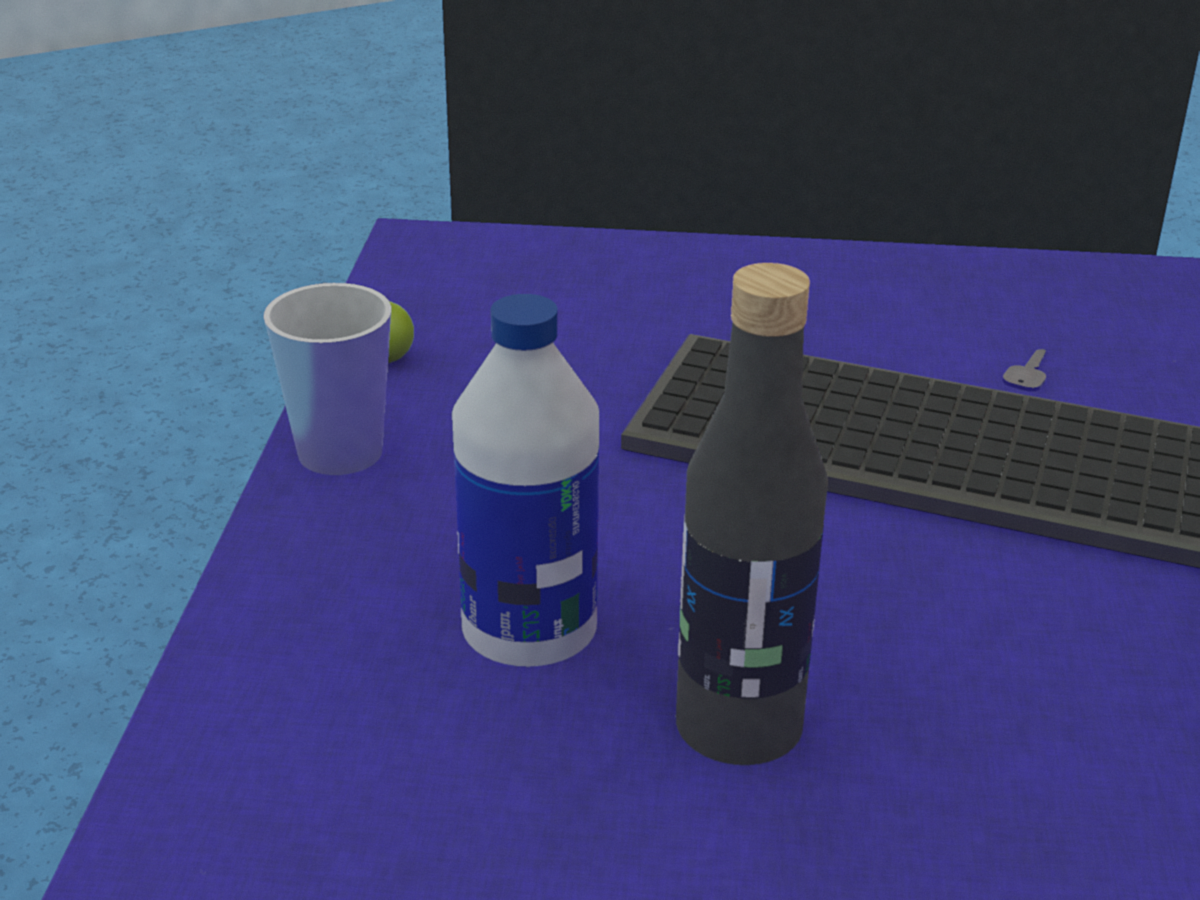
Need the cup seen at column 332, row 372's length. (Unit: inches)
4.3 inches
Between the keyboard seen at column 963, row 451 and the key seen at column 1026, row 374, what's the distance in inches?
5.0 inches
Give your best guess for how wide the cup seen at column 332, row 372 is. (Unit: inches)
2.3 inches
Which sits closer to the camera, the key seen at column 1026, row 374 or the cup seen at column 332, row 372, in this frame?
The cup
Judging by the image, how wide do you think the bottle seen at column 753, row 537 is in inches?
2.3 inches
